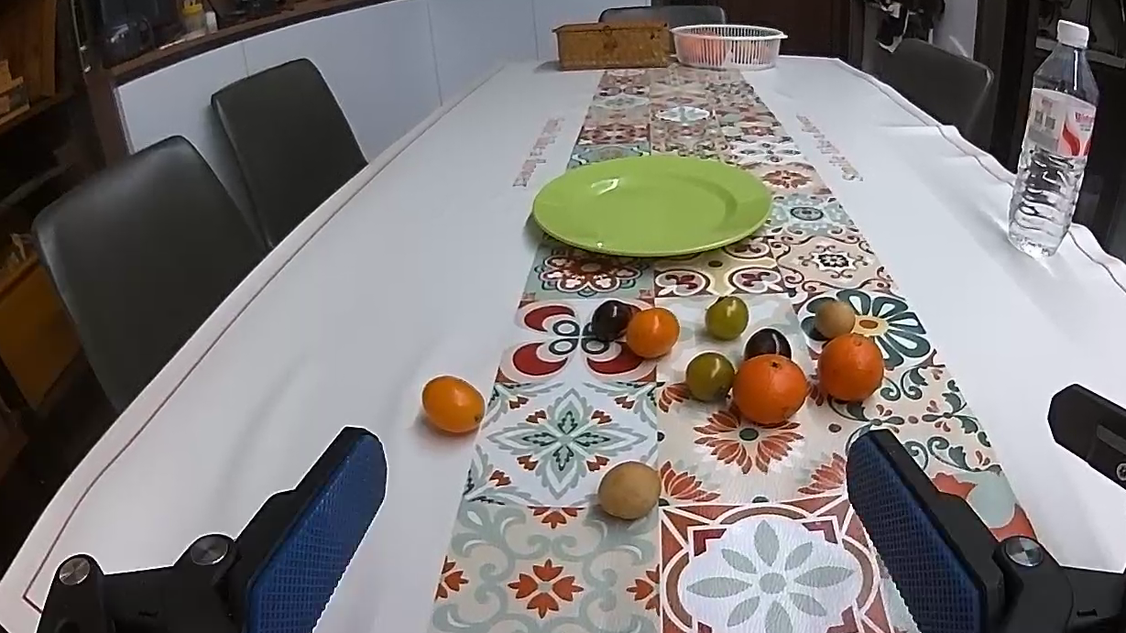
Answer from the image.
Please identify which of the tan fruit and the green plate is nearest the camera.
the tan fruit

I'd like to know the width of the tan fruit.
about 2.8 cm

